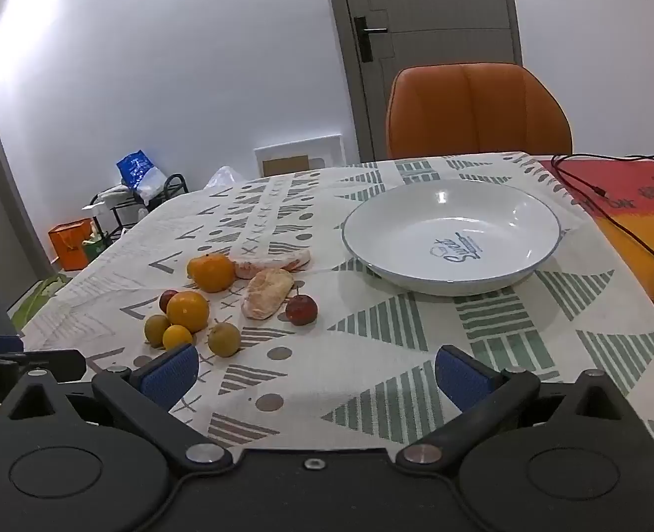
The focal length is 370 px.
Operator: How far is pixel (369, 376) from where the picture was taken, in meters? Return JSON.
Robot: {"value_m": 0.239}
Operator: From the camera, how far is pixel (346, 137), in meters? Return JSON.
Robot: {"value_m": 1.774}
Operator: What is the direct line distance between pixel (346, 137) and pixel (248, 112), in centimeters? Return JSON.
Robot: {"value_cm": 51.7}
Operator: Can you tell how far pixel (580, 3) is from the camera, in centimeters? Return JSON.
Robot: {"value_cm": 77.5}
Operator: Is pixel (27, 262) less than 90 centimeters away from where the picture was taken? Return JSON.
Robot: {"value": false}
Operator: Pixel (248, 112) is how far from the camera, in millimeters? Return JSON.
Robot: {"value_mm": 1757}
